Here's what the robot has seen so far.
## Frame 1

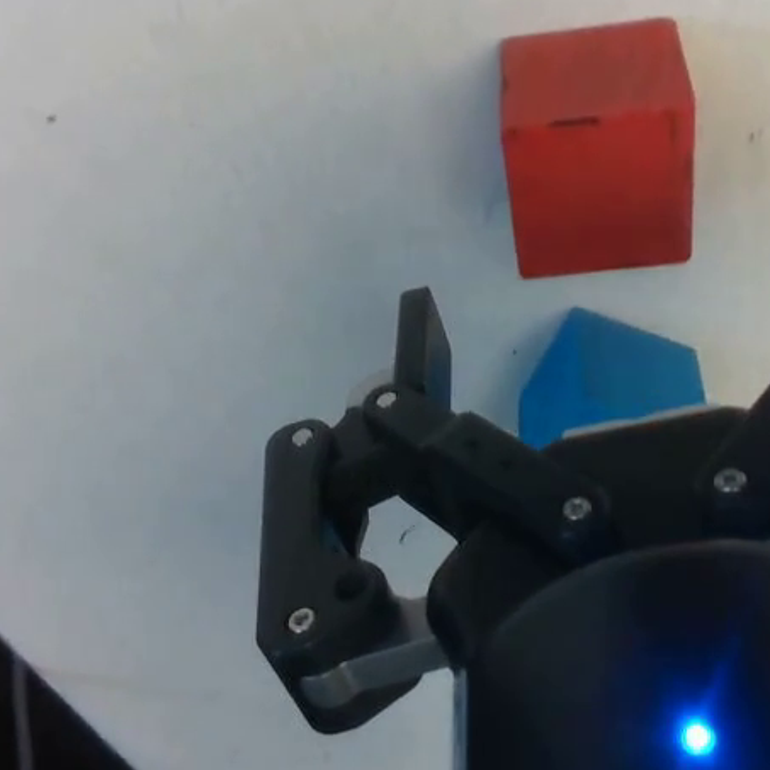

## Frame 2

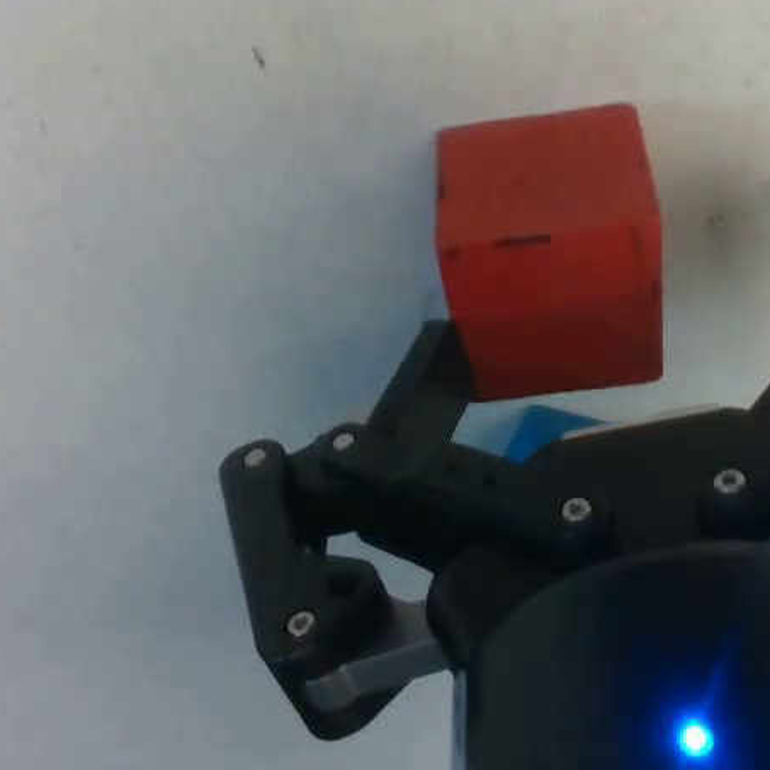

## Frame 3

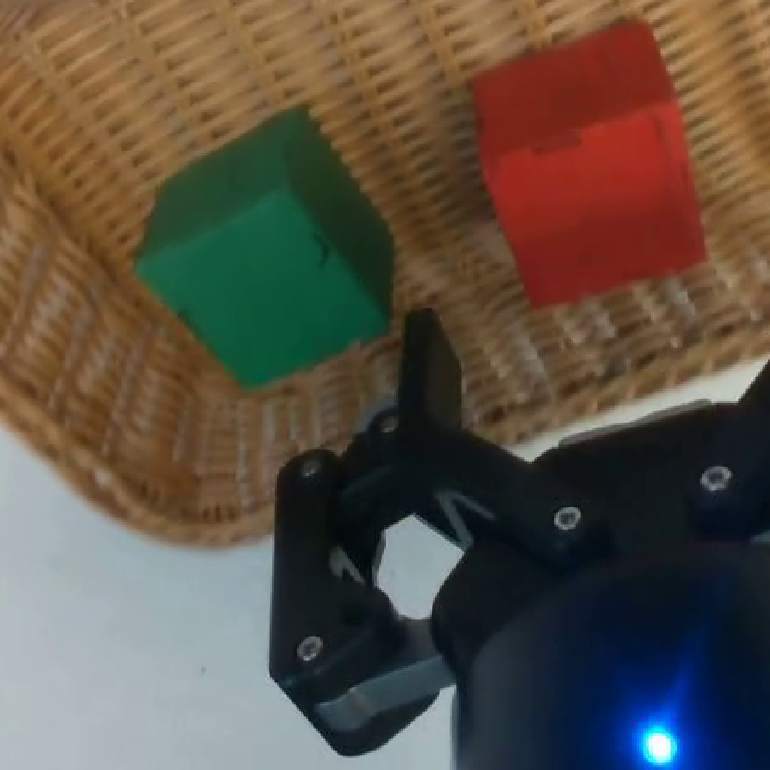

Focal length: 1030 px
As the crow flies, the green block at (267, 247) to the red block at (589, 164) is 8.4 cm.
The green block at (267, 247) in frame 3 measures 6.4 cm across.
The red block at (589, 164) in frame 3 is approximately 4.9 cm in width.
